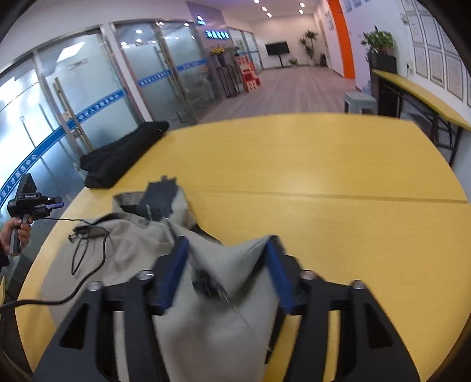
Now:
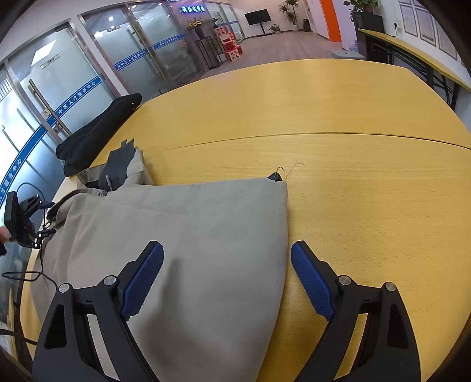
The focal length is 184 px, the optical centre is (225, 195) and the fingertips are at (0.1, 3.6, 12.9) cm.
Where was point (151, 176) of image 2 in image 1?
[191, 213]
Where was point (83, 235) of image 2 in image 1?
[123, 259]
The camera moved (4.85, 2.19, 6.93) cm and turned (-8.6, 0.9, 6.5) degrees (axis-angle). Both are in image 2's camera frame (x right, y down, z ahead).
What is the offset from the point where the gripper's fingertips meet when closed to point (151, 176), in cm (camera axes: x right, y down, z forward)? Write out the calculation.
Match in image 1: (191, 213)
Lens distortion: too large to triangulate
Estimated depth ≈ 27.1 cm
Right of the camera ≈ -11.5 cm
Down from the camera ≈ -3.0 cm
Offset = (right, down, depth) − fingertips = (-11.5, -3.0, 27.1) − (0.1, 3.6, 12.9) = (-11.6, -6.6, 14.2) cm
Would closing now pinch that exact spot? no
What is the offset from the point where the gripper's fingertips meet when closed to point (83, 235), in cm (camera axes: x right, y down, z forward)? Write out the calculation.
Match in image 1: (123, 259)
Lens distortion: too large to triangulate
Estimated depth ≈ 19.7 cm
Right of the camera ≈ -20.0 cm
Down from the camera ≈ 5.8 cm
Offset = (right, down, depth) − fingertips = (-20.0, 5.8, 19.7) − (0.1, 3.6, 12.9) = (-20.1, 2.2, 6.8) cm
Would closing now pinch that exact spot? no
